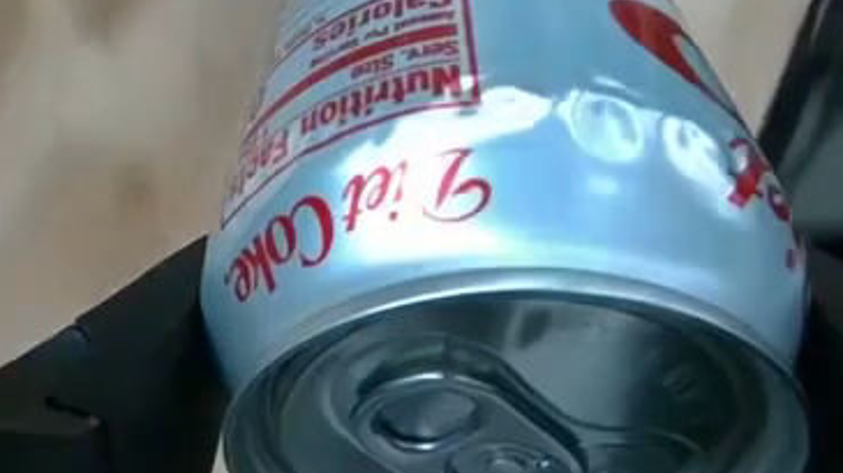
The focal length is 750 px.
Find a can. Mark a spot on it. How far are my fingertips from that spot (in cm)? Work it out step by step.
Where the fingertips would meet: pixel (422, 266), depth ≈ 11.0 cm
Can: pixel (504, 280), depth ≈ 6.4 cm
Forward = object depth - fingertip depth = 6.4 - 11.0 = -4.6 cm
Right of the fingertips ≈ 0.3 cm
Down from the fingertips ≈ -0.7 cm
Straight-line distance = √(forward² + right² + down²) = √((-4.6)² + 0.3² + (-0.7)²) = 4.7 cm
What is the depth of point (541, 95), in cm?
7.3
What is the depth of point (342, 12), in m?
0.090
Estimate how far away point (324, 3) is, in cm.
9.5
